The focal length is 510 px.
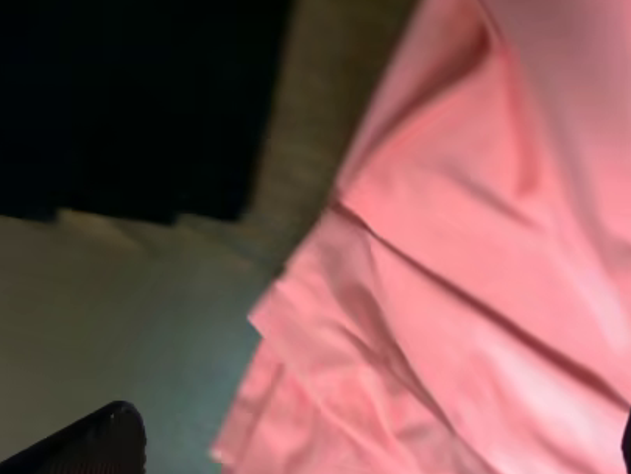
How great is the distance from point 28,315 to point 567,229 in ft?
0.88

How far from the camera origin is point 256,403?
0.25 m

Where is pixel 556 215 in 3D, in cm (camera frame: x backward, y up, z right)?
(-23.6, 1.0, 11.8)

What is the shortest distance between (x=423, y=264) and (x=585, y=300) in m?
0.08

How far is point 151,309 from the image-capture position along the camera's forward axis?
0.853 feet

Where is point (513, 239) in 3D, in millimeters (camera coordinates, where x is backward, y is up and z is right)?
(-239, -1, 97)

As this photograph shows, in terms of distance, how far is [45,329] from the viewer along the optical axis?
0.871ft

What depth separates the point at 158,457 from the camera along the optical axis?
264mm

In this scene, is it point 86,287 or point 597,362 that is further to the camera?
point 86,287

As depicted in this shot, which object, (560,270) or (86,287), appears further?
(86,287)

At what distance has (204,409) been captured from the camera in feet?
0.85

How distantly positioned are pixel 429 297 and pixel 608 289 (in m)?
0.09

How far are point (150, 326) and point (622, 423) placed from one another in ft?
0.79

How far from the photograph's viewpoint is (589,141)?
0.764 feet

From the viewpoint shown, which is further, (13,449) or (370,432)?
(13,449)

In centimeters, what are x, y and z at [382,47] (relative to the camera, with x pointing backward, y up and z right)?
(-24.3, 9.1, 3.3)

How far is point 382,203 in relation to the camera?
9.60 inches

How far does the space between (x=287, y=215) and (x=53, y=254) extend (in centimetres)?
11.6

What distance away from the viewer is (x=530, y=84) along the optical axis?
0.767 feet

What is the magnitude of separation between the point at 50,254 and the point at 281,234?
0.11m

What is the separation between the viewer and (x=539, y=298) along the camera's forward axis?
239 mm
